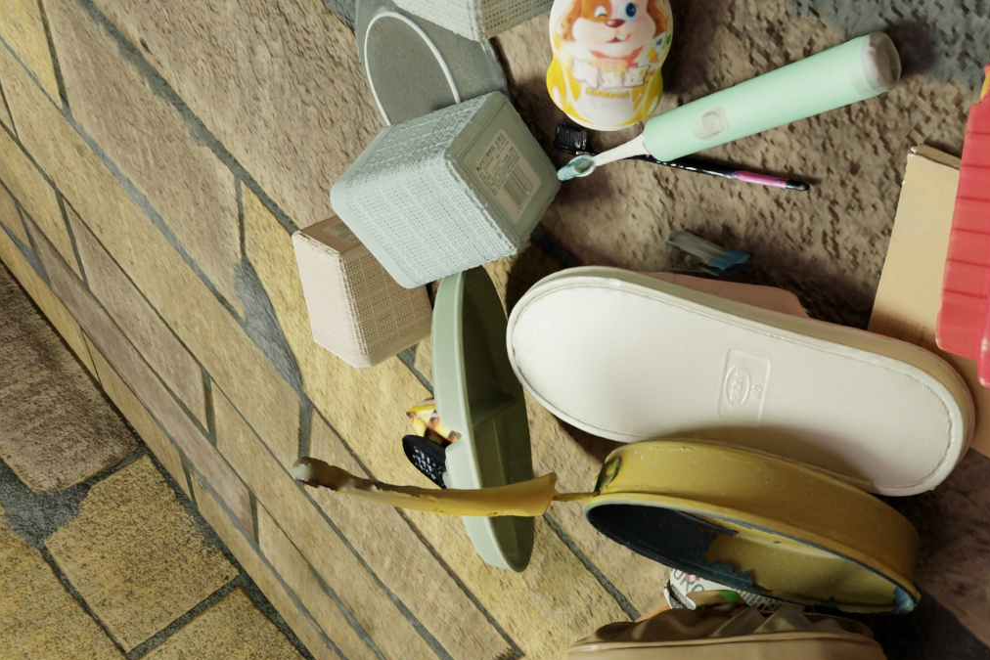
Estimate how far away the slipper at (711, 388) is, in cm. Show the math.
Edges: (508, 327), (973, 421)
True span across the line of sight ≈ 27.0 cm
Span in pixels = √((973 − 508)² + (421 − 327)²) = 474 px
Focal length ≈ 900 px
Distance = focal length × true span / span in pixels = 900 × 27.0 / 474 = 51.3 cm
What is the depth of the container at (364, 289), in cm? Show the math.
Edges: (293, 233), (426, 338)
True span across the line of sight ≈ 15.2 cm
Span in pixels = √((426 − 293)² + (338 − 233)²) = 169 px
Distance = focal length × true span / span in pixels = 900 × 15.2 / 169 = 80.9 cm
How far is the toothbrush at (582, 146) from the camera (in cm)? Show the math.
Edges: (555, 129), (804, 191)
True span across the line of sight ≈ 14.7 cm
Span in pixels = √((804 − 555)² + (191 − 129)²) = 257 px
Distance = focal length × true span / span in pixels = 900 × 14.7 / 257 = 51.5 cm
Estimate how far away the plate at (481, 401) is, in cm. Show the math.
Edges: (467, 271), (502, 568)
True span across the line of sight ≈ 22.0 cm
Span in pixels = √((502 − 467)² + (568 − 271)²) = 299 px
Distance = focal length × true span / span in pixels = 900 × 22.0 / 299 = 66.2 cm
